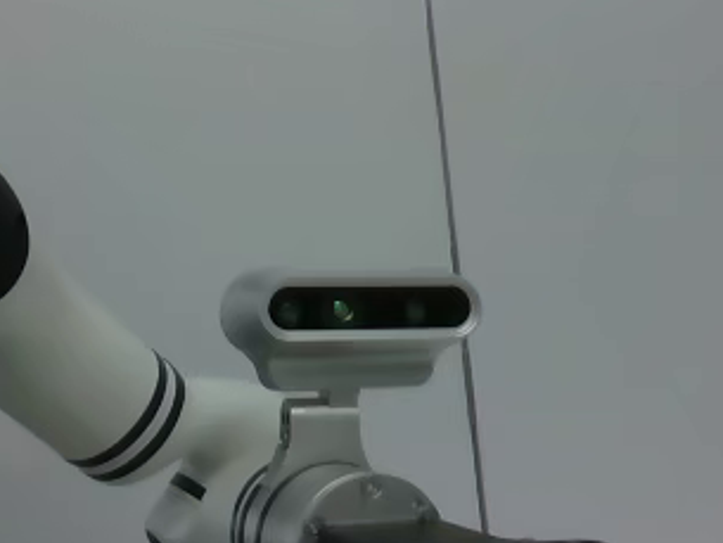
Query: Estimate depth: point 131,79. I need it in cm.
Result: 88.1 centimetres.
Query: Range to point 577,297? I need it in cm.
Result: 91.9 centimetres.
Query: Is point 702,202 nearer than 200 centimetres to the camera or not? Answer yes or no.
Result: Yes.
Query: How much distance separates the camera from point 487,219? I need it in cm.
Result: 91.0 centimetres.
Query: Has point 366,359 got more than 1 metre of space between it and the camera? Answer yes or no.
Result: No.
